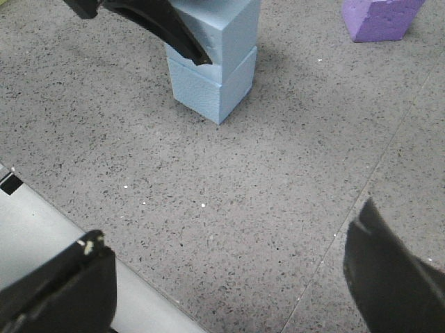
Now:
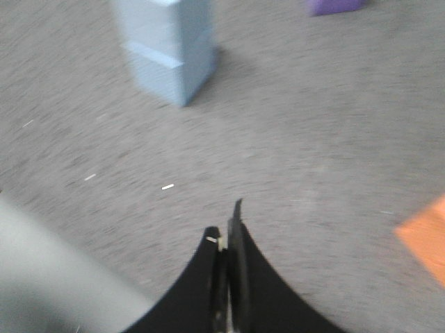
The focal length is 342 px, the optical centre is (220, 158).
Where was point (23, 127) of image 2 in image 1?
[60, 129]
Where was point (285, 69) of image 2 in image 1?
[325, 95]
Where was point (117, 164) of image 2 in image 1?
[152, 176]
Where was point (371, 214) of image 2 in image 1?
hidden
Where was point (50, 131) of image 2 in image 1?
[87, 136]
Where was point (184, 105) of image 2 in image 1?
[221, 123]
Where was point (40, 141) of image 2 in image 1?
[77, 146]
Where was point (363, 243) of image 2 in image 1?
hidden
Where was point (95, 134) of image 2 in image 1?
[132, 144]
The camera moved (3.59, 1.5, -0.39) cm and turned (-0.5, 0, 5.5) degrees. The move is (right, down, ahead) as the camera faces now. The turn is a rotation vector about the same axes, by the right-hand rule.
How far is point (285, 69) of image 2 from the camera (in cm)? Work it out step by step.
Same point in image 1: (325, 95)
Lens distortion: small
Without the rotation = (325, 95) rotated by (0.5, 0, -5.5) degrees = (319, 82)
Disparity in x = 319 − 285 = 34 px
Pixels from centre = 319 − 220 = 99 px
Depth = (focal length × move right − pixels from centre × move ahead) / disparity = (342 × 3.59 − 99 × (-0.39)) / 34 = (1227.78 − (-38.61)) / 34 = 1266.39 / 34 = 37.2 cm
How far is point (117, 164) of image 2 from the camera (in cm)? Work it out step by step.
Same point in image 1: (152, 176)
Lens distortion: small
Without the rotation = (152, 176) rotated by (0.5, 0, -5.5) degrees = (154, 179)
Disparity in x = 154 − 117 = 37 px
Pixels from centre = 154 − 220 = -66 px
Depth = (focal length × move right − pixels from centre × move ahead) / disparity = (342 × 3.59 − (-66) × (-0.39)) / 37 = (1227.78 − 25.74) / 37 = 1202.04 / 37 = 32.5 cm
